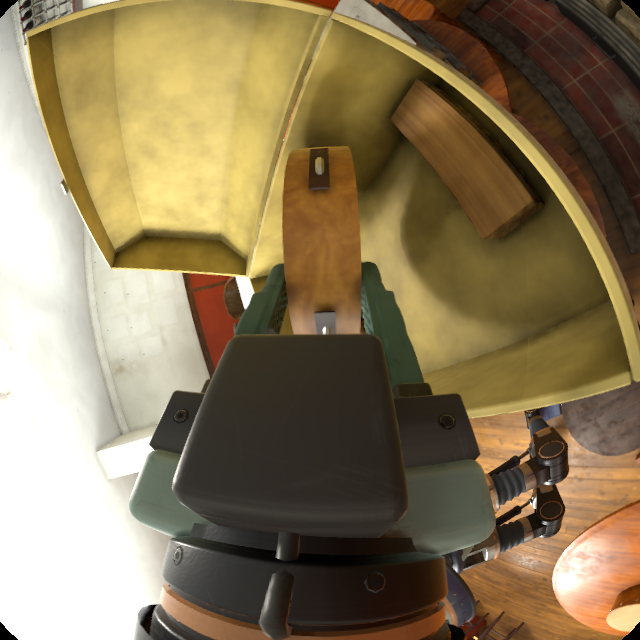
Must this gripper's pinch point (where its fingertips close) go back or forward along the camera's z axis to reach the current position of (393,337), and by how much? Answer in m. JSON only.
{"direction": "back", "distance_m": 0.068}

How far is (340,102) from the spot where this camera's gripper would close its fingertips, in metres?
0.159

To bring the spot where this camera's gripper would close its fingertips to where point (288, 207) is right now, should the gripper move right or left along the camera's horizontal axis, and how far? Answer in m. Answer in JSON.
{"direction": "left", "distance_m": 0.021}

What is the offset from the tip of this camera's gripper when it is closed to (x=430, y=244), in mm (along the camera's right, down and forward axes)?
(115, -52, 94)

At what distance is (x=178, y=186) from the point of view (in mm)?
306

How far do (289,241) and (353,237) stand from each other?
3.5 centimetres

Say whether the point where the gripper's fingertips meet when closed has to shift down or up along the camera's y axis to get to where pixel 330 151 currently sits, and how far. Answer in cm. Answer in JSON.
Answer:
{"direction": "up", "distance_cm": 8.4}

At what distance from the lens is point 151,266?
377 mm

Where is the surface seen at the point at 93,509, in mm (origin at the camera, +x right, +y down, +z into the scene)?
(-1635, 1368, 1049)

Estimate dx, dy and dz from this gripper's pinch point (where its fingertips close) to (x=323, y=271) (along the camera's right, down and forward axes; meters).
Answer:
(-0.001, 0.003, -0.024)

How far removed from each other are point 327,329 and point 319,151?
116mm

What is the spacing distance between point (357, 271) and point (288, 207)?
0.052 meters

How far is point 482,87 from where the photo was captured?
296 mm

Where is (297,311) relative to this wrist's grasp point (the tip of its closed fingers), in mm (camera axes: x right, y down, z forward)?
(-16, 24, -11)

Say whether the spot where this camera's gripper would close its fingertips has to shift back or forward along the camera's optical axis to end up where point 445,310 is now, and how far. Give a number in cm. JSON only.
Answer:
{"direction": "forward", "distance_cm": 10.1}

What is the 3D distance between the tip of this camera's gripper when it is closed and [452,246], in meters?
0.154

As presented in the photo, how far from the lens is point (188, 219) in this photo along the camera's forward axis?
373 millimetres

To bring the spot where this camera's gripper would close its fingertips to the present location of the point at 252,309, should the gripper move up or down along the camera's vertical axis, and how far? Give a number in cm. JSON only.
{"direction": "down", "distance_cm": 2.4}

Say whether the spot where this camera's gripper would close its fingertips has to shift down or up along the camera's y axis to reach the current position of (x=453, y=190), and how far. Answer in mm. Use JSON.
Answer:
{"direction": "up", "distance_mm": 75}

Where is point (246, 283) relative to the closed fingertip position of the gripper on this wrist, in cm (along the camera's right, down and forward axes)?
(-36.9, -15.3, 111.3)
